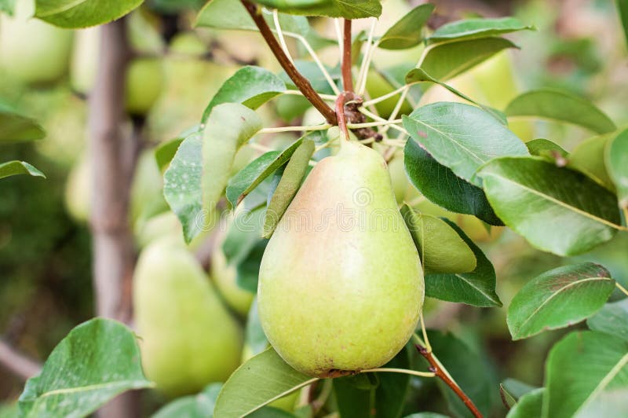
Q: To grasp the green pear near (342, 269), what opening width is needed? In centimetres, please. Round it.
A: 7 centimetres
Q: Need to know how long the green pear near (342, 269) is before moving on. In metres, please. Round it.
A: 0.11 metres
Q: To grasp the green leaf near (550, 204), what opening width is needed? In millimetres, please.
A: 35 millimetres
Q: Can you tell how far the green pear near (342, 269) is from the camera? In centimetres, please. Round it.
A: 41 centimetres
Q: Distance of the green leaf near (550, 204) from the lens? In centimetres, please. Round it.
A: 40 centimetres
